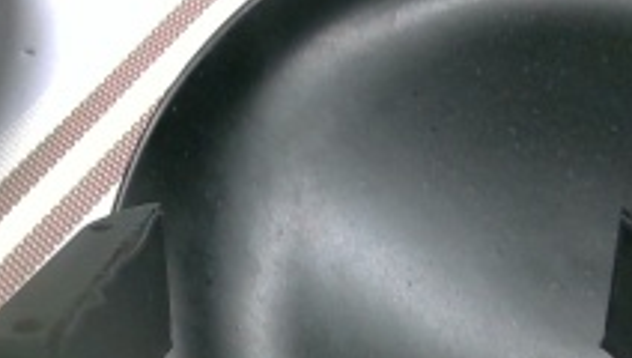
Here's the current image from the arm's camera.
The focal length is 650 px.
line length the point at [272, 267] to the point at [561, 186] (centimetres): 7.3
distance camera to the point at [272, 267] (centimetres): 15.9
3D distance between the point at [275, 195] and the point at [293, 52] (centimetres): 4.1
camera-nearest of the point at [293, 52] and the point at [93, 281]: point at [93, 281]
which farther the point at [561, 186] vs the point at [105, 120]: point at [105, 120]
